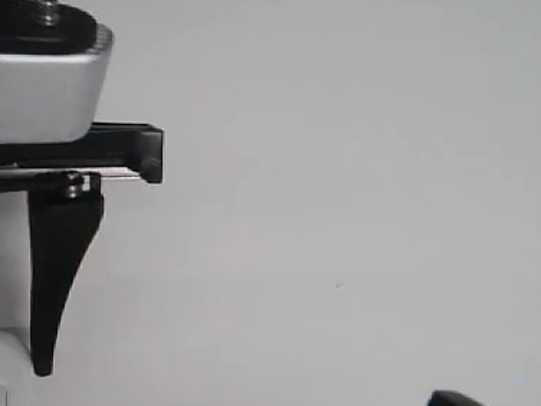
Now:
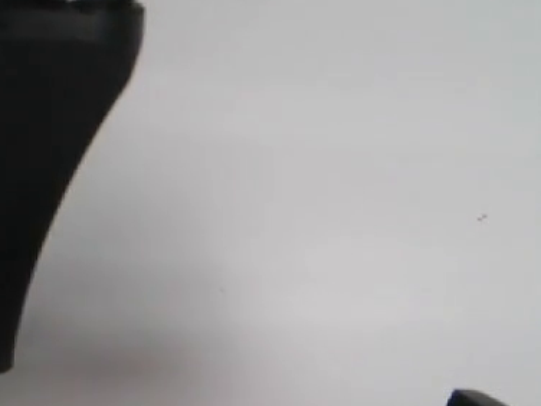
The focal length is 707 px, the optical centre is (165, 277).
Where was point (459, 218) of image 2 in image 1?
[290, 306]
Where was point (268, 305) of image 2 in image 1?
[177, 359]
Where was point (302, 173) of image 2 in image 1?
[196, 287]
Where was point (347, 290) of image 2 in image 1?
[223, 349]
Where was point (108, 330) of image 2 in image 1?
[88, 375]
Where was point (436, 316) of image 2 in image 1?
[276, 361]
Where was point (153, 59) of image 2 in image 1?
[110, 232]
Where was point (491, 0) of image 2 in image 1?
[309, 183]
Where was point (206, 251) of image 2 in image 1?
[141, 331]
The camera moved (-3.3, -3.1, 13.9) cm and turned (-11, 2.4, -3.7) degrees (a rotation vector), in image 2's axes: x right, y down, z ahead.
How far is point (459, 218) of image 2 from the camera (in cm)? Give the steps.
Same point in image 1: (290, 306)
Lens distortion: small
With the camera's turn undone = (290, 306) rotated by (11, -2.4, 3.7) degrees = (263, 177)
Shift in x = 263 - 459 = -196 px
Pixels from centre = 263 - 165 = 98 px
Depth = (focal length * move right - pixels from centre * move ahead) / shift = (707 * (-3.3) - 98 * 13.9) / (-196) = (-2333.1 - 1362.2) / (-196) = -3695.3 / (-196) = 18.9 cm
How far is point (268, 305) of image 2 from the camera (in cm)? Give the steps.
Same point in image 1: (177, 359)
Lens distortion: small
With the camera's turn undone = (177, 359) rotated by (11, -2.4, 3.7) degrees = (146, 223)
Shift in x = 146 - 268 = -122 px
Pixels from centre = 146 - 165 = -19 px
Depth = (focal length * move right - pixels from centre * move ahead) / shift = (707 * (-3.3) - (-19) * 13.9) / (-122) = (-2333.1 - (-264.1)) / (-122) = -2069 / (-122) = 17.0 cm
